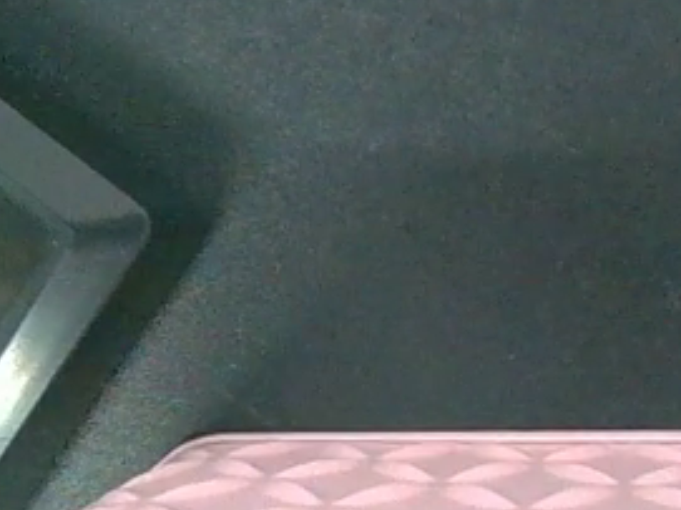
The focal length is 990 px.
Operator: Give me the range from the camera to pixel (x=388, y=84).
Robot: approx. 112mm
Operator: Using depth, how far is pixel (x=413, y=96) from pixel (x=129, y=438)?
Robot: approx. 53mm
Operator: How far is pixel (x=388, y=84) away from pixel (x=247, y=28)?
Robot: approx. 18mm
Operator: Depth to pixel (x=679, y=255), please.
Robot: approx. 104mm
Operator: If I drew a straight line from pixel (x=350, y=310) to pixel (x=679, y=255), how long would it be?
Robot: approx. 38mm
Operator: From where this photo was taken, how far away is pixel (x=413, y=96)?
Robot: approx. 112mm
Operator: Depth of pixel (x=395, y=154) from the viewer?
Robot: approx. 112mm
Operator: Depth estimate for pixel (x=350, y=310), please.
Robot: approx. 114mm
